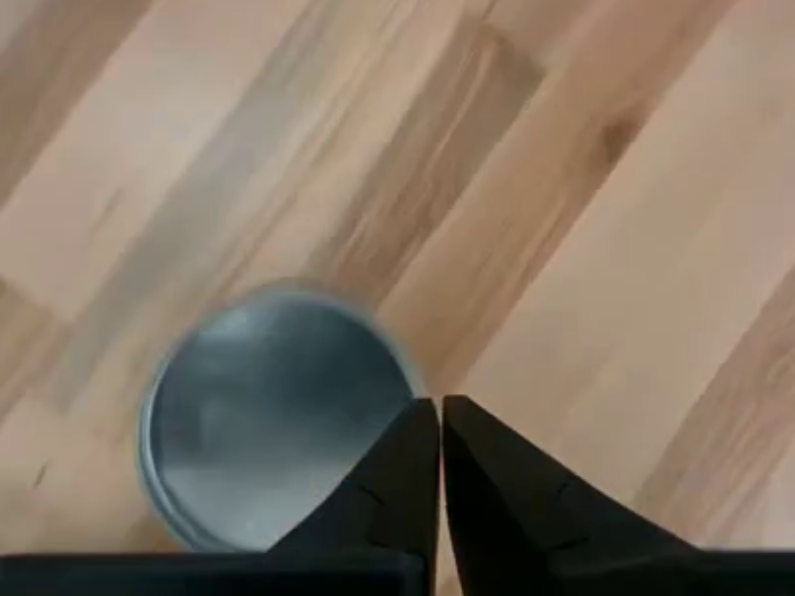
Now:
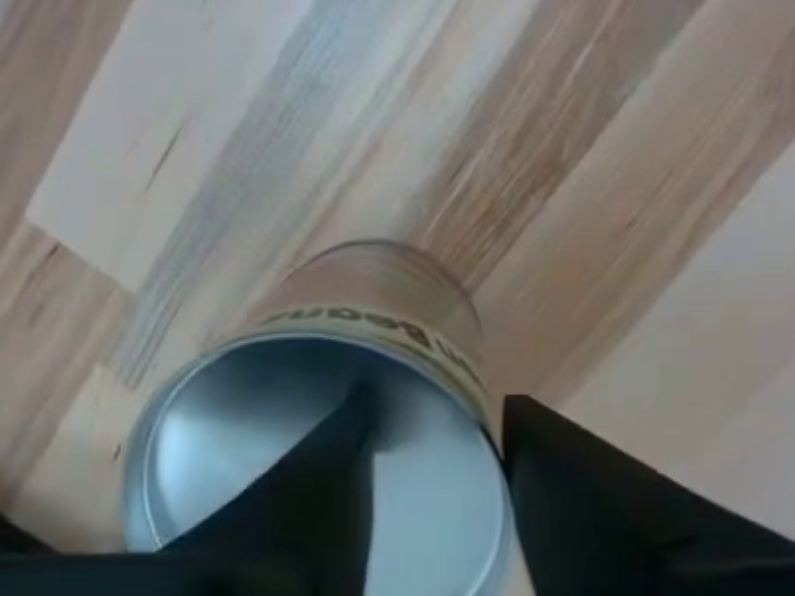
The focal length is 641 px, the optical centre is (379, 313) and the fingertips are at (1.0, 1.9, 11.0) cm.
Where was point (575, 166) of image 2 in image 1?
[441, 221]
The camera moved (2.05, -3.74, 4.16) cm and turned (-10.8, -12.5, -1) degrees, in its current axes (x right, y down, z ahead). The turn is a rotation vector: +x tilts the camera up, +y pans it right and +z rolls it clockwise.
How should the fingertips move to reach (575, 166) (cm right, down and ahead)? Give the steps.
Same point in image 1: (441, 221)
Lens distortion: small
With the camera's turn undone = (441, 221) rotated by (10.8, 12.5, 1) degrees = (598, 87)
Parallax in y = 87 - 166 = -79 px
Pixels from centre = 87 - 313 = -226 px
Depth = (focal length * move down - pixels from centre * move ahead) / parallax = (641 * (-3.74) - (-226) * 4.16) / (-79) = (-2397.34 - (-940.16)) / (-79) = -1457.18 / (-79) = 18.4 cm
Right of the camera = (x - centre x) * depth / focal length = (575 - 379) * 18.4 / 641 = 5.6 cm
Down from the camera = (y - centre y) * depth / focal length = (166 - 313) * 18.4 / 641 = -4.2 cm
Offset = (right, down, depth) - fingertips = (5.6, -4.2, 18.4) - (1.0, 1.9, 11.0) = (4.6, -6.1, 7.4) cm
Between the fingers? no
